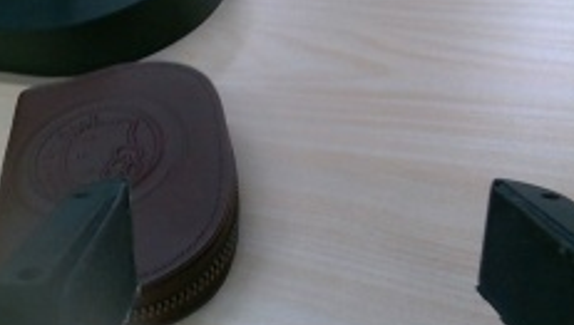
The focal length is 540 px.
Query: How far from the camera would you say the surface at <413, 269> is? No need to be exact. Reply in plain English.
Result: 178 mm or so.
Query: Quick check: how far is the black oval tray at <33, 35> from the surface at <475, 162>? No need to be exact. Reply in plain English.
Result: 206 mm or so.
Query: Quick one: the black oval tray at <33, 35> nearer the lens than the surface at <431, 231>? (Y/N)
Result: N.
Query: What's the z-distance of the surface at <294, 236> from the camera? No need to be exact. Reply in plain English.
Result: 191 mm or so.
Query: Say the depth of the surface at <26, 197>. No need to be exact. Reply in plain English.
Result: The surface at <26, 197> sits about 179 mm away.
